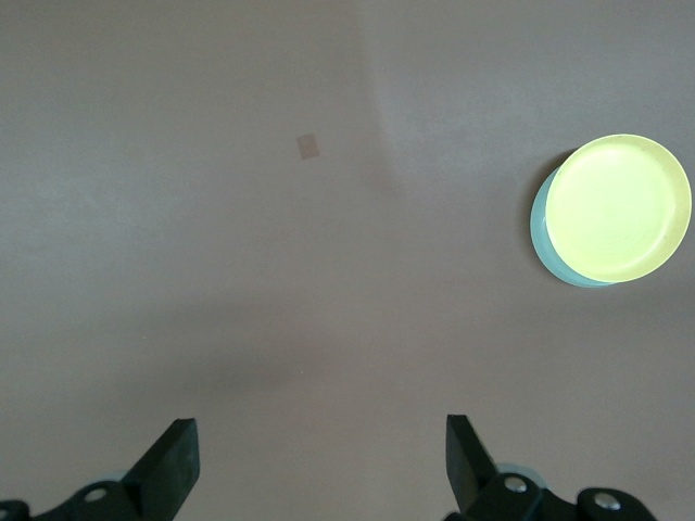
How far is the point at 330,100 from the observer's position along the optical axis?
54.0cm

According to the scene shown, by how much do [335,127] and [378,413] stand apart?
1.296 feet

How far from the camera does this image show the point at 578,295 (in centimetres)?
57.5

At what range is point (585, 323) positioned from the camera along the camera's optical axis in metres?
0.58

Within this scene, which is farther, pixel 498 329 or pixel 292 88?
pixel 498 329

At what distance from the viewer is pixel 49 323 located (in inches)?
22.73

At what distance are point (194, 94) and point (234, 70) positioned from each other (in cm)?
6.0

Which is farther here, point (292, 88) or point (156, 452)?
point (292, 88)

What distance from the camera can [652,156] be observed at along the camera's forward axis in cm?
52.0

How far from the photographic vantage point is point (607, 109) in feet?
1.78

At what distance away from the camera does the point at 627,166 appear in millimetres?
532

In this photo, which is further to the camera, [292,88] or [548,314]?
[548,314]

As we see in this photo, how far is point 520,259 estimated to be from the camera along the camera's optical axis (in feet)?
1.86

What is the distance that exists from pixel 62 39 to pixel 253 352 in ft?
1.54

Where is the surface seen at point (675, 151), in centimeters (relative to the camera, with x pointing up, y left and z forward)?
(15.1, -43.0, 55.1)

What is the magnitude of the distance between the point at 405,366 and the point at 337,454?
163 millimetres

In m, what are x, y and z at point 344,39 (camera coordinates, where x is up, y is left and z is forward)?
(0.286, 0.008, 0.530)

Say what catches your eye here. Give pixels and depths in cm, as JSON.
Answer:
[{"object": "pale green plate", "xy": [548, 244], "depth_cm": 53.3}, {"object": "yellow plate", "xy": [618, 207], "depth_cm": 54.0}]
